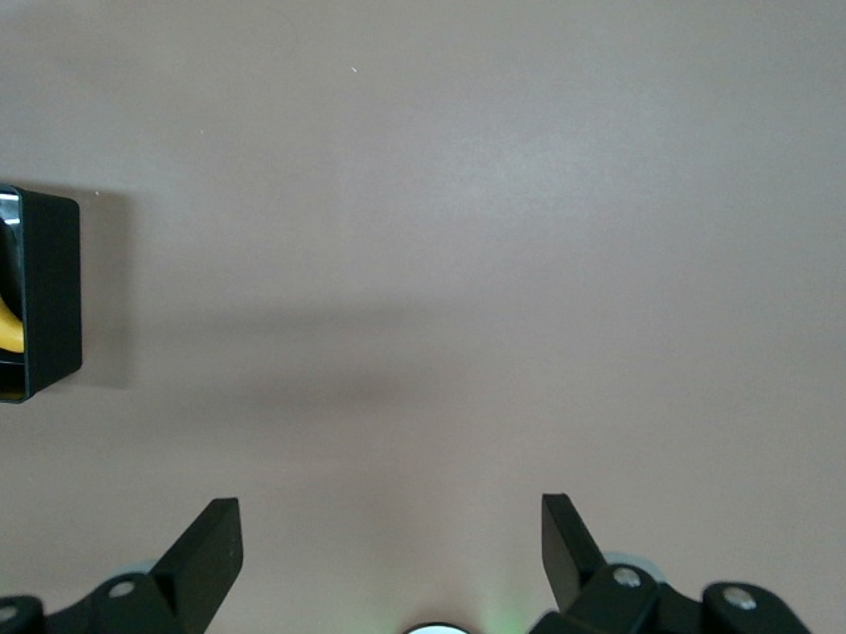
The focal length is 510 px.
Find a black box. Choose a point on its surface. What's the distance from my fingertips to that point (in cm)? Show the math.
Where the fingertips would meet: pixel (392, 505), depth: about 16.4 cm
Black box: pixel (40, 241), depth: about 56.7 cm
Forward = object depth - fingertip depth = 56.7 - 16.4 = 40.3 cm
Right of the fingertips: about -42.1 cm
Down from the fingertips: about -14.7 cm
Total distance = sqrt(forward^2 + right^2 + down^2) = sqrt(40.3^2 + (-42.1)^2 + (-14.7)^2) = 60.1 cm
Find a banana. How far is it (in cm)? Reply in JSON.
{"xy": [9, 324], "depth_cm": 62.1}
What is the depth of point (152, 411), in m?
0.678
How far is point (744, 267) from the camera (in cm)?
61.9
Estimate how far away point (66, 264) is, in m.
0.616
